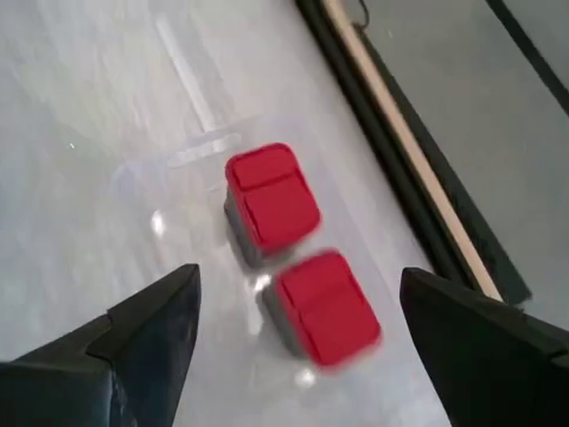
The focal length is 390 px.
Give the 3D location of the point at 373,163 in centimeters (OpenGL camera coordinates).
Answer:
(8.3, 4.7, -36.5)

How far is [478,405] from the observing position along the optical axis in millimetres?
75

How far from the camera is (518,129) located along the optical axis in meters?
1.382

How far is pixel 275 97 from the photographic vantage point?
37.2 centimetres

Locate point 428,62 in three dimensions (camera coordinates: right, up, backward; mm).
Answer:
(518, 546, -1407)

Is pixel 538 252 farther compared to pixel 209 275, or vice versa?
pixel 538 252

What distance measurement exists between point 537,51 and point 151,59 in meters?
1.650

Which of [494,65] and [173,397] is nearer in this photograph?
[173,397]

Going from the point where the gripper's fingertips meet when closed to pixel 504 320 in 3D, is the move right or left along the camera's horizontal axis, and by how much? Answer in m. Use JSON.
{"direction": "right", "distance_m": 0.036}

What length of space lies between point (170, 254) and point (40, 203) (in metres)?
0.117

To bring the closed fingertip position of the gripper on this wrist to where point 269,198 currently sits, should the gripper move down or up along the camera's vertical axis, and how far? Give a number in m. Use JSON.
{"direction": "up", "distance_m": 0.029}

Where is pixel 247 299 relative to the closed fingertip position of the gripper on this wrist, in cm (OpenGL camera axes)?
(-3.6, -5.0, -20.0)

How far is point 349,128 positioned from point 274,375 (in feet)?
0.761

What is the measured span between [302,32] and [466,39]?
133.2 cm

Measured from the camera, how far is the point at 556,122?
141.5cm

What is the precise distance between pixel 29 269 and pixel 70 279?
3.4cm

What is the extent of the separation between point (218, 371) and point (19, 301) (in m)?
0.164

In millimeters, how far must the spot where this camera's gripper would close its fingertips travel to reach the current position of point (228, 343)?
212

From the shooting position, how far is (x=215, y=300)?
0.306 metres

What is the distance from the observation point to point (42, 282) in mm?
291

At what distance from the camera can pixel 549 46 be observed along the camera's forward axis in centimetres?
151.5

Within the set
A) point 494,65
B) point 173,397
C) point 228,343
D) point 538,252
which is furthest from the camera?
point 494,65

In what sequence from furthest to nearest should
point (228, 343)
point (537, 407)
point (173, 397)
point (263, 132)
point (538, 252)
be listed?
point (538, 252) → point (263, 132) → point (228, 343) → point (173, 397) → point (537, 407)

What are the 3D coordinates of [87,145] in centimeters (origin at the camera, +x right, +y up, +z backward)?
(-17.5, 6.0, -33.0)

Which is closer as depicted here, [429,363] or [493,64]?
[429,363]

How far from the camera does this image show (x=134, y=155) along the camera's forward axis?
33.4 centimetres

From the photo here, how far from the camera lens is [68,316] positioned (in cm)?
28.7
